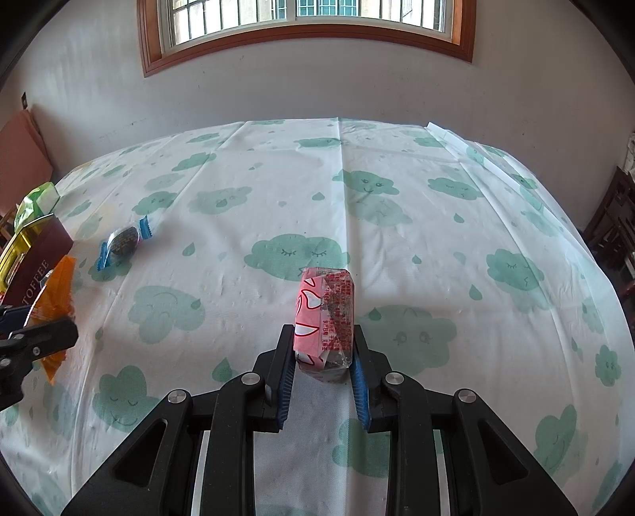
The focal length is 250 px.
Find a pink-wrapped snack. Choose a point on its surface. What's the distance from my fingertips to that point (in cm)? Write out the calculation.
Where the fingertips would meet: pixel (320, 336), depth ≈ 12.9 cm
Pink-wrapped snack: pixel (322, 339), depth ≈ 9.7 cm
Ahead = object depth - fingertip depth = 9.7 - 12.9 = -3.2 cm
Right of the fingertips ≈ 0.1 cm
Down from the fingertips ≈ -0.8 cm
Total distance = √(ahead² + right² + down²) = √((-3.2)² + 0.1² + (-0.8)²) = 3.3 cm
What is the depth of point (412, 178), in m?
0.25
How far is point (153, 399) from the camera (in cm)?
10.2
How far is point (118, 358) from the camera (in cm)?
11.5
